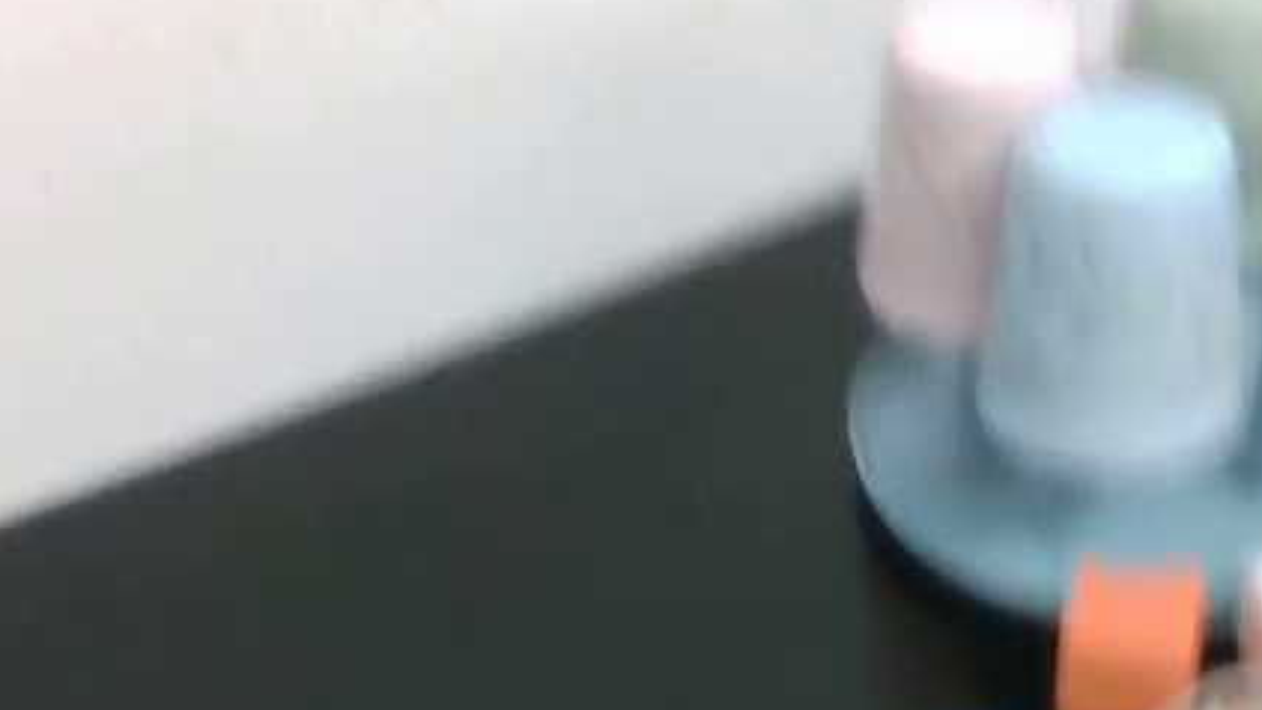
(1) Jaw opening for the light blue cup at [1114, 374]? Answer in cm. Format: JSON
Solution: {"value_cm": 6.8}
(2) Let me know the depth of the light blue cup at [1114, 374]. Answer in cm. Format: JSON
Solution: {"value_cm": 52.1}
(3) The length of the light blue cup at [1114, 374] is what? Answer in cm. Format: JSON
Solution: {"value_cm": 11.4}
